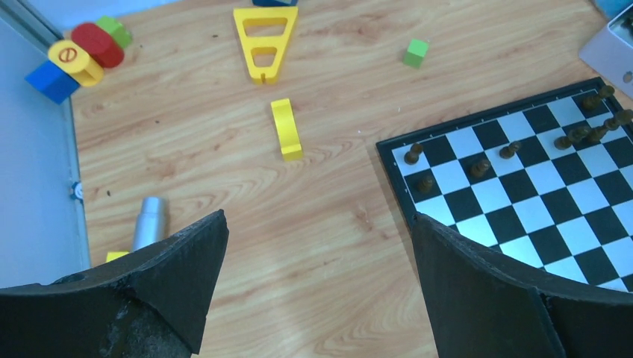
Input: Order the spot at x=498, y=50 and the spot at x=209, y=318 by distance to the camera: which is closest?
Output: The spot at x=209, y=318.
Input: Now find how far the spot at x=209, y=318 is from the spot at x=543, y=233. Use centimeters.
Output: About 38.5cm.
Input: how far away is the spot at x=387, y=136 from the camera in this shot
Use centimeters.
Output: About 42.3cm.
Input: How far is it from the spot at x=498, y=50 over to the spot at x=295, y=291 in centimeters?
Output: About 43.6cm.
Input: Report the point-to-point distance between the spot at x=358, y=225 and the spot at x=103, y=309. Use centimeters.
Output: About 33.6cm.
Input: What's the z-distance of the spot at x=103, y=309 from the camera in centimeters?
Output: About 6.4cm.
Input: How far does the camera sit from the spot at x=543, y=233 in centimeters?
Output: About 35.8cm.
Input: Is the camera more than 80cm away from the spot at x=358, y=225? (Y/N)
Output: N.
